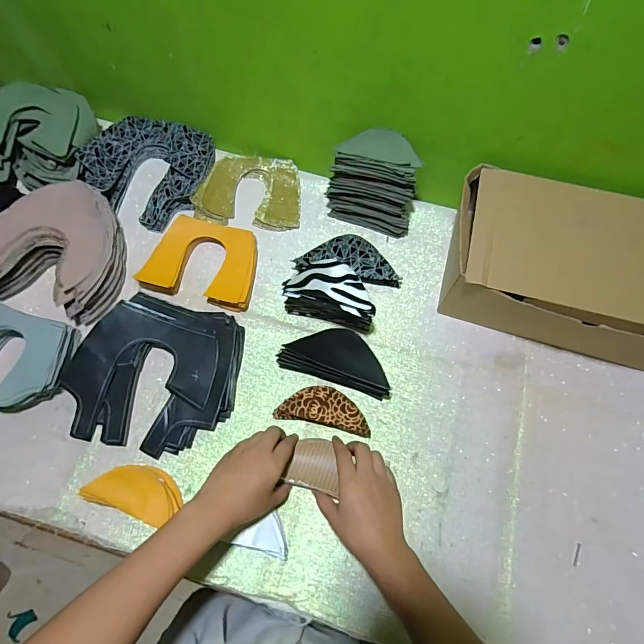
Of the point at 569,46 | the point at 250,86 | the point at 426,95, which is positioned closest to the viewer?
the point at 569,46

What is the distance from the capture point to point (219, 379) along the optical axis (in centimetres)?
51.5

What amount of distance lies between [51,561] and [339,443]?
1047 millimetres

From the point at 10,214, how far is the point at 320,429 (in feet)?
1.71

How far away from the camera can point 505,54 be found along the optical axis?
1.478ft

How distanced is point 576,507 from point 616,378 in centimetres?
18.6

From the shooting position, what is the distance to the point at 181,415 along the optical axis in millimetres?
502

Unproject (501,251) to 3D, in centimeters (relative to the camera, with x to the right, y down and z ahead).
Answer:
(22.3, -8.7, 50.1)

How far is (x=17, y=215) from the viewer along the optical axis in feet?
1.83

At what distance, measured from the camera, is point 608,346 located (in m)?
0.49

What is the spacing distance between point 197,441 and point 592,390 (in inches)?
20.69

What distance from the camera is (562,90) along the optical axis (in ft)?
1.52

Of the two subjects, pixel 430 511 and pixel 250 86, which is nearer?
pixel 430 511

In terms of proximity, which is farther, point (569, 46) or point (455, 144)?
point (455, 144)

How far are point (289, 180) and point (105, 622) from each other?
59.2 cm

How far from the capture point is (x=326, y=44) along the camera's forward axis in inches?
19.50

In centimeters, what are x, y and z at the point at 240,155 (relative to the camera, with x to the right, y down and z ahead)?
(-13.8, -28.1, 68.1)

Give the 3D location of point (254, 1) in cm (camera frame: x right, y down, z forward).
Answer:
(-7.9, -37.9, 47.5)

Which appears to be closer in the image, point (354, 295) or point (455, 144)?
point (354, 295)

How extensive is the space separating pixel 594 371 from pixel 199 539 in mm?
538

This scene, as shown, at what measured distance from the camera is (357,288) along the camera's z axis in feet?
1.68

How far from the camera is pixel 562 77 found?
1.484 ft

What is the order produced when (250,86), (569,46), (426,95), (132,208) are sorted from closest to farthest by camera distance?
1. (569,46)
2. (426,95)
3. (250,86)
4. (132,208)
